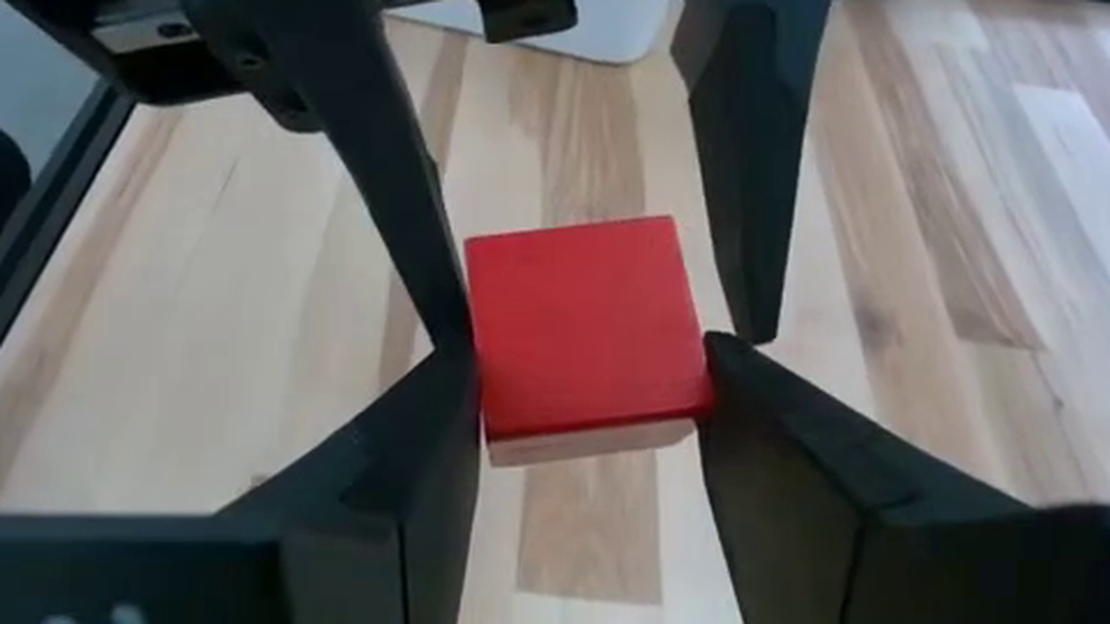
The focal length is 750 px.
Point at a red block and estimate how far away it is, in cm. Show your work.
Pixel: (595, 378)
Endpoints: (478, 352), (699, 327)
Span in the image = sqrt((699 - 478)^2 + (352 - 327)^2) = 222 px
Actual span ≈ 3.1 cm
Distance from the camera = focal length * actual span / span in the image = 750 * 3.1 / 222 = 10.5 cm
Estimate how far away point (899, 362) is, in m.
0.30
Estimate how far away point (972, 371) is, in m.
0.30
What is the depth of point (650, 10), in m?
0.37
